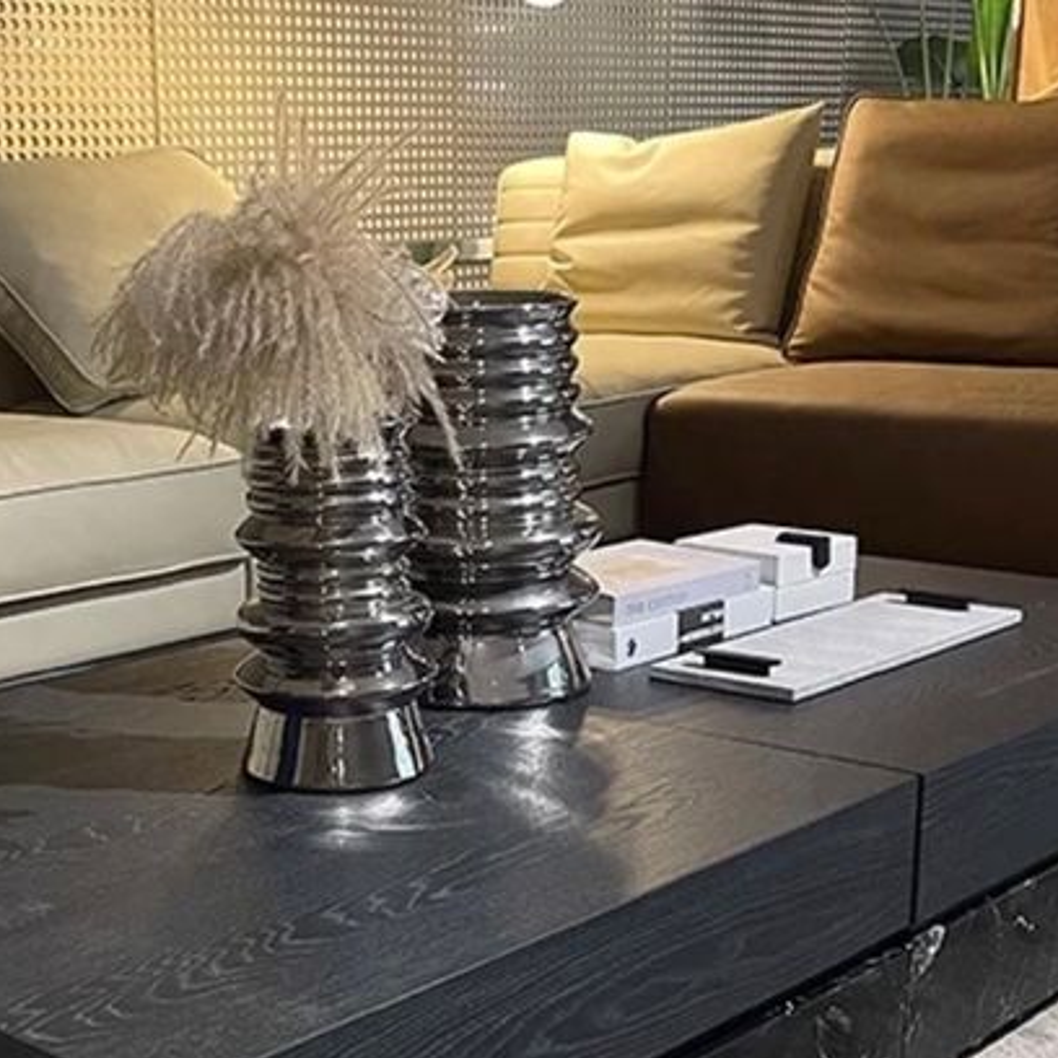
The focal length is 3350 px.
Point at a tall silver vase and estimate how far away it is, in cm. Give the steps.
Pixel: (501, 504)
Edges: (501, 706), (506, 291)
Span in the image = sqrt((506 - 501)**2 + (706 - 291)**2) = 415 px
Actual span ~ 36.9 cm
Depth = focal length * actual span / span in the image = 3350 * 36.9 / 415 = 297.9 cm
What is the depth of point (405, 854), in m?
2.67
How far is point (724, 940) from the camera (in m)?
2.66
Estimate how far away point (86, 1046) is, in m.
2.39
